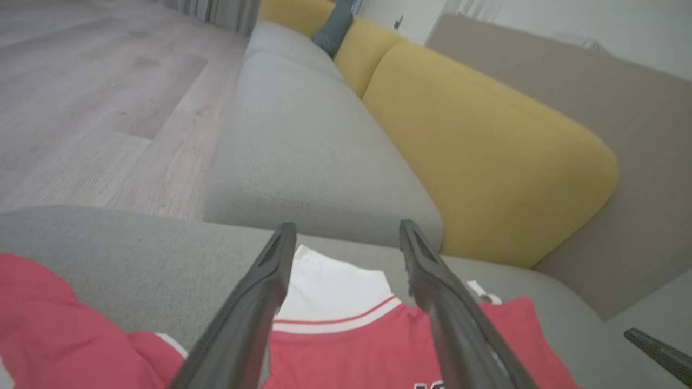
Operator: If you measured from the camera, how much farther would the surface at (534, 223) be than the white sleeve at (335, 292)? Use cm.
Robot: 31.4
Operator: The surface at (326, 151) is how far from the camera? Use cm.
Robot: 64.5
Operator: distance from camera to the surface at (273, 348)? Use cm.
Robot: 23.9
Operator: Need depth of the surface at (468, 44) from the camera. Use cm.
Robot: 127.4
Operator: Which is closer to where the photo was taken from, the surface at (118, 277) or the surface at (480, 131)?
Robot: surface at (118, 277)
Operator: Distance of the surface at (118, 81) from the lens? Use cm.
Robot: 118.0
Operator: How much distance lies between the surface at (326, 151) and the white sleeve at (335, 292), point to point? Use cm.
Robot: 40.4
